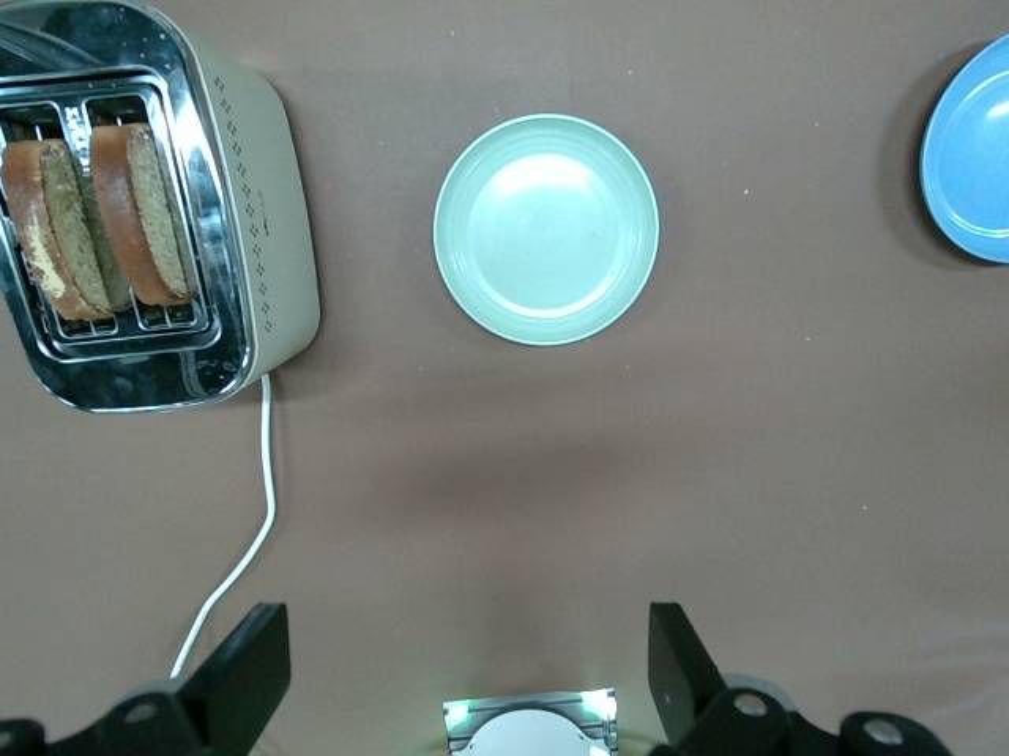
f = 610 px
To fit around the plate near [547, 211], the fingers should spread 0.199 m.
